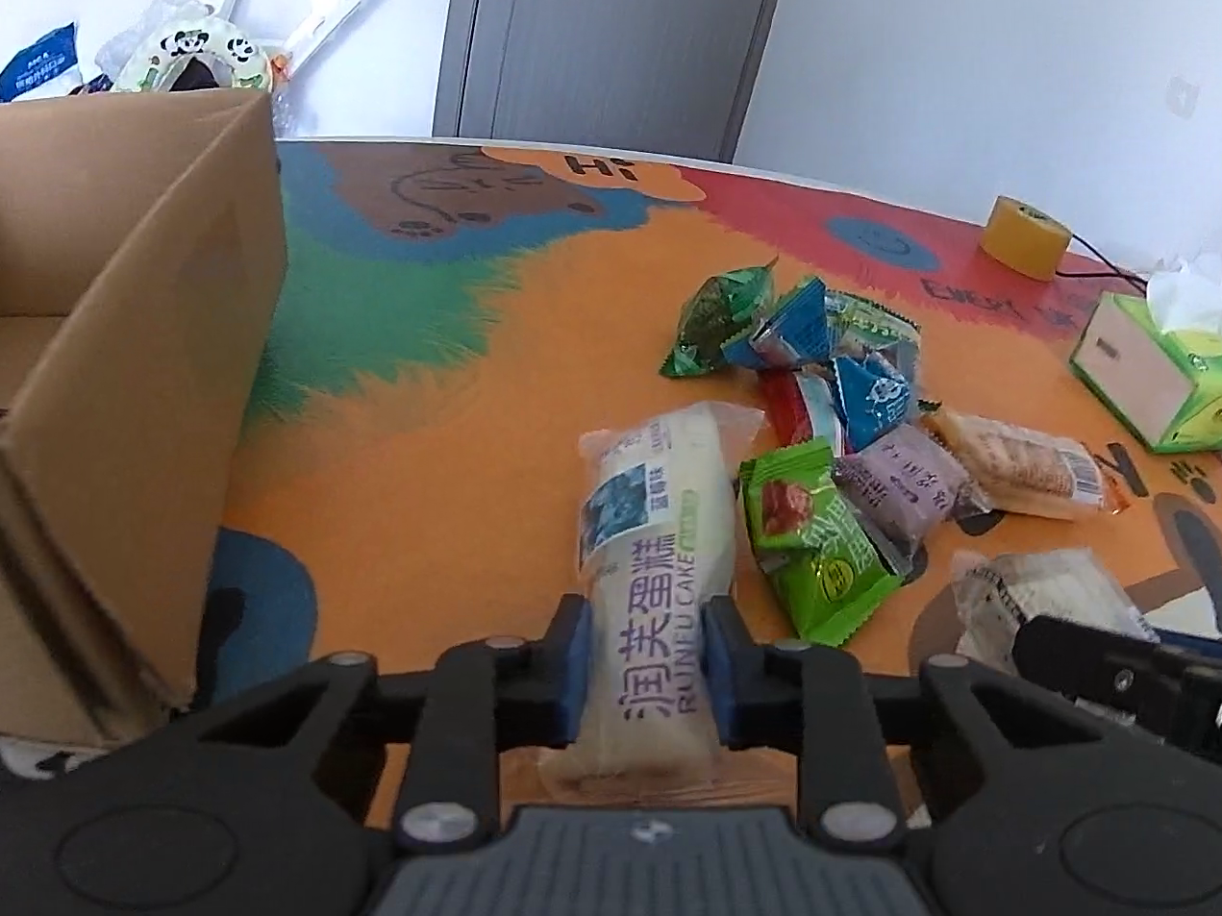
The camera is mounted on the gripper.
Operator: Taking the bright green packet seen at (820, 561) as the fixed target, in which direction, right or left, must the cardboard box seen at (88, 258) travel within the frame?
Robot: Right.
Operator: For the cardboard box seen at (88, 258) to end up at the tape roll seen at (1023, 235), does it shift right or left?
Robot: Right.
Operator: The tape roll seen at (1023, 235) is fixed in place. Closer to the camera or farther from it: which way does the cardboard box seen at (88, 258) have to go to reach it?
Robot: Farther.
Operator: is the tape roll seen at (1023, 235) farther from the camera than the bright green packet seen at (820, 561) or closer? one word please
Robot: Farther.
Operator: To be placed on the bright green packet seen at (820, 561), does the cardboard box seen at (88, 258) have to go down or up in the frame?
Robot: Down.
